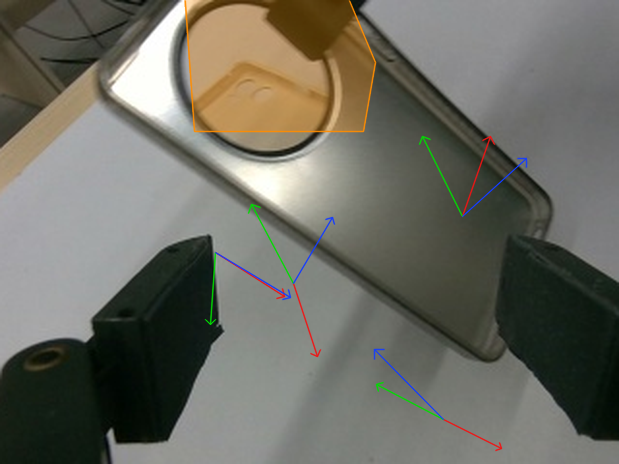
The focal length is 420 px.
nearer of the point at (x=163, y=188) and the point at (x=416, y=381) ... The point at (x=416, y=381)
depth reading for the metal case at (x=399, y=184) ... 16.0 cm
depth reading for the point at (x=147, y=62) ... 12.2 cm
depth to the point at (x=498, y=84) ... 29.3 cm
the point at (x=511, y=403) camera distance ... 18.3 cm
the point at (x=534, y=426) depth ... 17.6 cm
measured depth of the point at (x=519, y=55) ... 30.3 cm
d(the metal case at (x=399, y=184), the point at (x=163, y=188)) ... 21.1 cm
